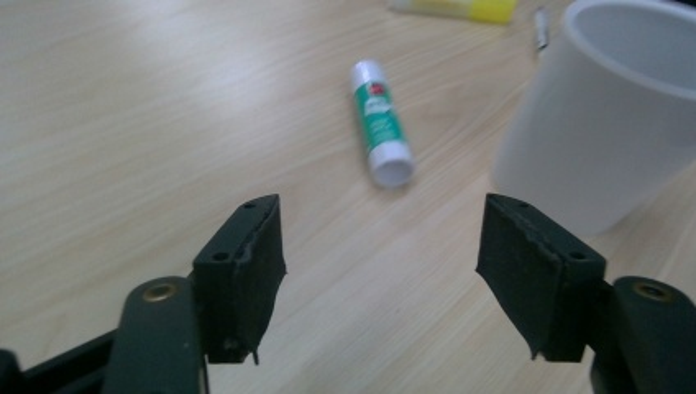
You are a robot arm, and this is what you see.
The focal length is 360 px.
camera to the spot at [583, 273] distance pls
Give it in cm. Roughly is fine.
7 cm

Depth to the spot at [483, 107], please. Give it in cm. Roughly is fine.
27 cm

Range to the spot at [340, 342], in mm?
164 mm

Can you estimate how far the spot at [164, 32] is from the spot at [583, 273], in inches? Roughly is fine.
14 in

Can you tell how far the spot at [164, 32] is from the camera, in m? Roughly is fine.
0.31 m

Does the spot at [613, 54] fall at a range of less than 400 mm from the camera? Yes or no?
yes

